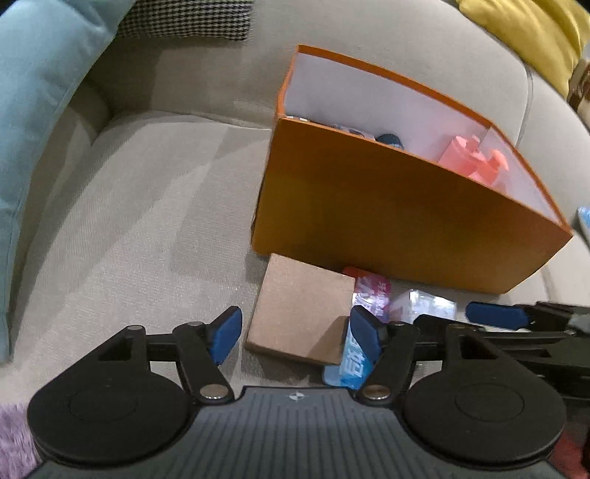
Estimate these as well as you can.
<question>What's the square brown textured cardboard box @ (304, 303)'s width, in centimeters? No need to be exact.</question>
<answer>5 cm wide.</answer>
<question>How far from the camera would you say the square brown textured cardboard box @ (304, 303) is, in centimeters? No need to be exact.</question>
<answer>About 14 cm from the camera.</answer>
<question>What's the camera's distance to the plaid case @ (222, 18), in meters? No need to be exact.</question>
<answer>Approximately 0.23 m.</answer>
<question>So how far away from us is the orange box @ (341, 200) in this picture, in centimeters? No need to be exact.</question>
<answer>The camera is 15 cm from the orange box @ (341, 200).</answer>
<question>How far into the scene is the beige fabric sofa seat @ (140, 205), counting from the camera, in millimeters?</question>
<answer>About 211 mm.</answer>
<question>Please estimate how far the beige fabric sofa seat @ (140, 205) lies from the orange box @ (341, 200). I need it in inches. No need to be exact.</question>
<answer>approx 7 in</answer>
